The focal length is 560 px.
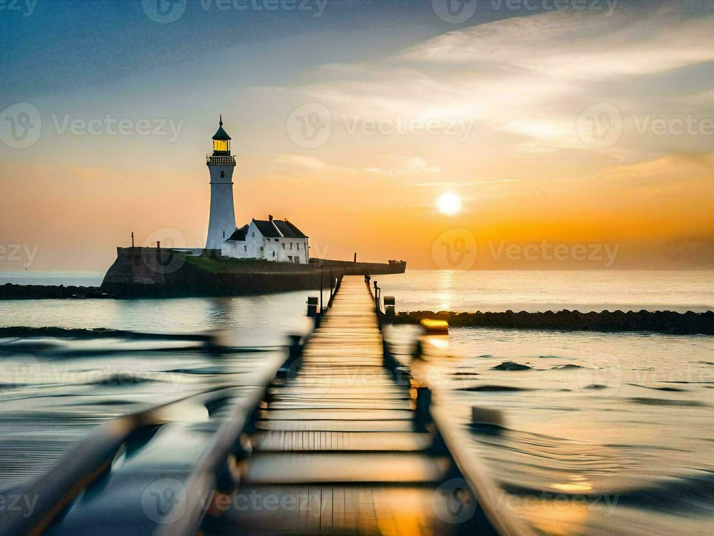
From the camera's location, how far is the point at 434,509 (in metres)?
4.73

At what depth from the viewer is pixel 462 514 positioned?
176 inches

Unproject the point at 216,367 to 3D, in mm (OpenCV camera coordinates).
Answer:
(-4836, 3417, 19258)

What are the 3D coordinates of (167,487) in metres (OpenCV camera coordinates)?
(-2.36, 2.74, 6.99)

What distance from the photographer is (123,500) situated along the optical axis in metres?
6.34

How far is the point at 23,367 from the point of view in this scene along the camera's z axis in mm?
18350

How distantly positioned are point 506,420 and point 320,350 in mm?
3988

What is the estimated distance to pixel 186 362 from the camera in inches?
781

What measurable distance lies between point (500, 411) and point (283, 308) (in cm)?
3185

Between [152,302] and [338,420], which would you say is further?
[152,302]

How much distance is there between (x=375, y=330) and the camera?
14.3 m

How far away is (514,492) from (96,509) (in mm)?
5132

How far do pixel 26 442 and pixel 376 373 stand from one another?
254 inches

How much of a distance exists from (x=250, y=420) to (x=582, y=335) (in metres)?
24.7

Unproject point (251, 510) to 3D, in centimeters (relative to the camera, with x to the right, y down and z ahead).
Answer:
(-91, 207, 479)

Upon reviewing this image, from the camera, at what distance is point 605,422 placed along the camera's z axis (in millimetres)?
11554

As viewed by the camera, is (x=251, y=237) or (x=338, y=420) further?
(x=251, y=237)

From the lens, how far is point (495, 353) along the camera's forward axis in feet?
69.9

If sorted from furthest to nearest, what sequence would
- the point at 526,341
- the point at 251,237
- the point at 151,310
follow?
the point at 251,237 > the point at 151,310 > the point at 526,341

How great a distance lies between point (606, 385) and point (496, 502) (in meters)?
12.9

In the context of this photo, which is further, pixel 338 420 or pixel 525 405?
pixel 525 405

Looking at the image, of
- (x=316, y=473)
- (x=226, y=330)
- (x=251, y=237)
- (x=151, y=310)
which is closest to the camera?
(x=316, y=473)

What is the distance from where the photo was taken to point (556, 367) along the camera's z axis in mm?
18701
